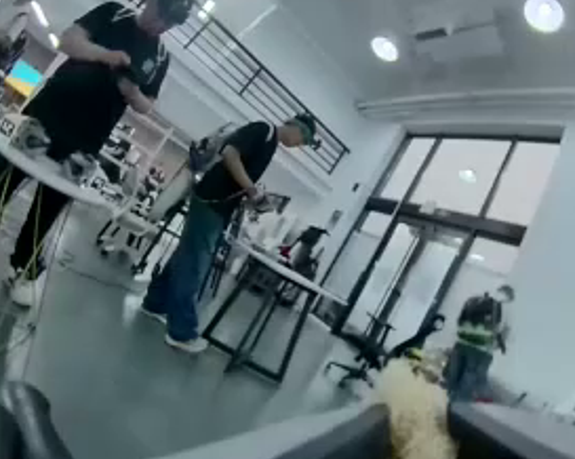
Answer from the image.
which is nearer, pixel <260, 93> or pixel <548, 163>
pixel <548, 163>

From this vantage point, how far off is pixel <135, 438> in metres?
1.09

For this image, determine the depth of pixel <443, 49>. [metres]
5.00

